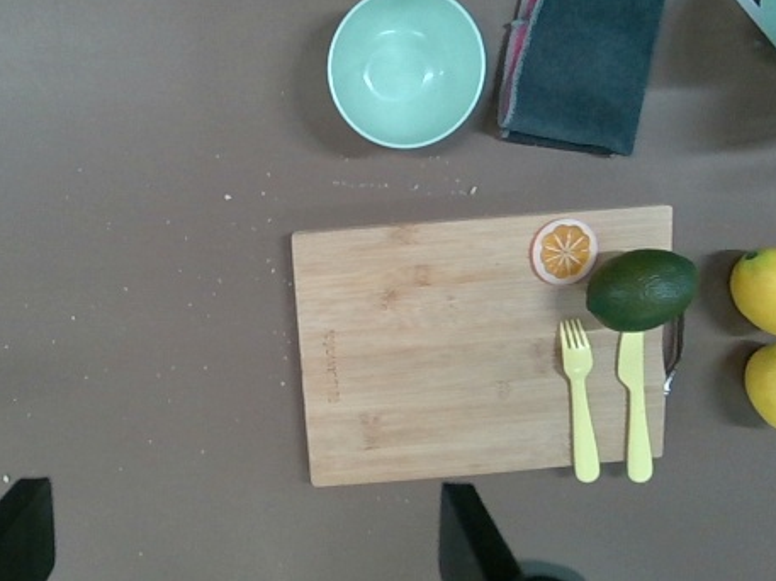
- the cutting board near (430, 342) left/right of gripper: right
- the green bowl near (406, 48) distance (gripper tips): 17.5 in
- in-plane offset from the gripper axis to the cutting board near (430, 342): right: 5.2 in; down: 2.4 in
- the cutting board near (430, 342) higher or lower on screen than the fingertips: higher
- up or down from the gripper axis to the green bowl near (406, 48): up
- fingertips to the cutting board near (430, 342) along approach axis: 16.1 in
